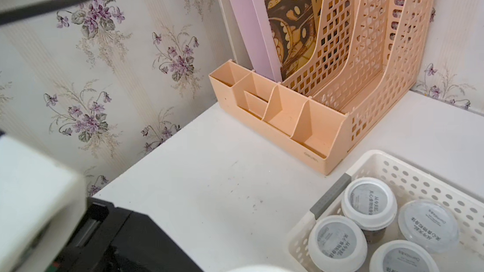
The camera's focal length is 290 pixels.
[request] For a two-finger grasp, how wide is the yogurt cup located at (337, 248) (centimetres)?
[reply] 6.9 cm
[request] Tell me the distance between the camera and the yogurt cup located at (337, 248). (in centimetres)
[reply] 36.8 cm
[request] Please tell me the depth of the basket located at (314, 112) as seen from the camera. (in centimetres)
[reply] 54.6 cm
